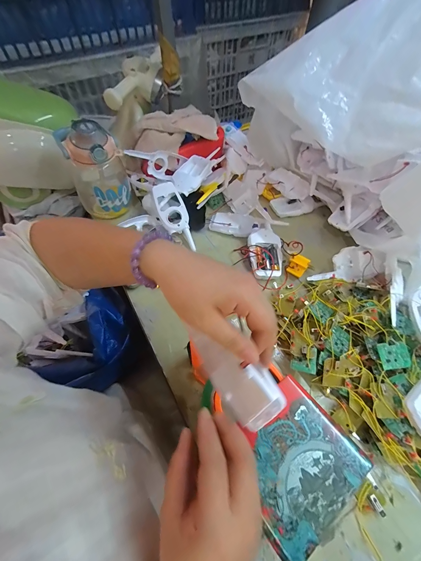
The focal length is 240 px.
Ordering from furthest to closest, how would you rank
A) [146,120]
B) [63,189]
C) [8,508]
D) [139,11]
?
[139,11] > [63,189] > [146,120] > [8,508]

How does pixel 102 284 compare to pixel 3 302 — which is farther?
pixel 102 284

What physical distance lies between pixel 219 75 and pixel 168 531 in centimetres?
139.9

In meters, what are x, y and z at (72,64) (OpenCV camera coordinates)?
(-0.405, -0.633, 0.704)

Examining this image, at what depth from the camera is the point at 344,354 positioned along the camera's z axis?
1.094 feet

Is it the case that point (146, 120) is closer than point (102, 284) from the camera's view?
No

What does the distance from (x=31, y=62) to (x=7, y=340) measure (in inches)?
35.72

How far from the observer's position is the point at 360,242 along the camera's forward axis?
45.0cm

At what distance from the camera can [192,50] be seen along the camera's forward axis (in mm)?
843

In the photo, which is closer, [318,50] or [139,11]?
[318,50]

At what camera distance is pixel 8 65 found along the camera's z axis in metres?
0.66

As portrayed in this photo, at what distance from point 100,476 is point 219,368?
0.489ft

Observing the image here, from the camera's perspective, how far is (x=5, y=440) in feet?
0.60

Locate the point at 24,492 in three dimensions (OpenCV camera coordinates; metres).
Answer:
(-0.135, 0.153, 0.174)

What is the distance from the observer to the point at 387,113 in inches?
11.81

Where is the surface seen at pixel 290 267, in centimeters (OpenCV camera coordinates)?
(15.2, -2.5, 45.6)

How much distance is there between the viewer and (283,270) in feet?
1.49

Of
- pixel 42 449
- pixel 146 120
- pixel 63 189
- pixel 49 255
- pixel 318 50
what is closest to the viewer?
pixel 42 449

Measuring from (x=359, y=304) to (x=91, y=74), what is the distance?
978 millimetres

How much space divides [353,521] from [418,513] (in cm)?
7.7

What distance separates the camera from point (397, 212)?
33.1 centimetres

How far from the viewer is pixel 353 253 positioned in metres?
0.45

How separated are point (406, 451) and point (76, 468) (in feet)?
1.22
